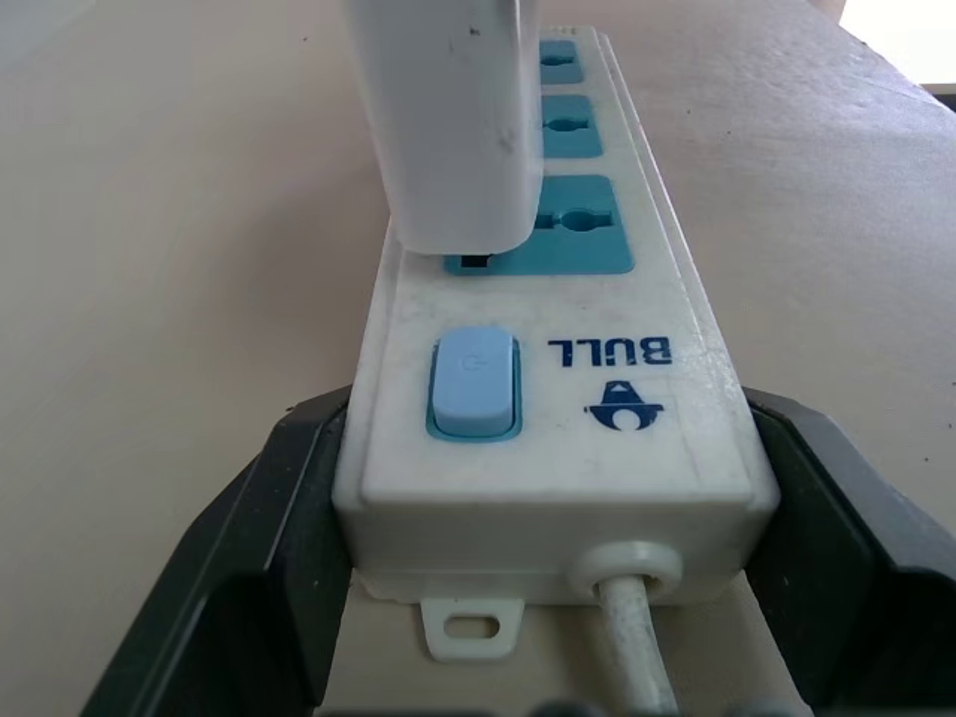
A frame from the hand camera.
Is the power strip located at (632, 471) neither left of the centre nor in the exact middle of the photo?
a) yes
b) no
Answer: a
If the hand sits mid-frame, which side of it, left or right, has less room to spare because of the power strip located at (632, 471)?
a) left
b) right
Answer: b
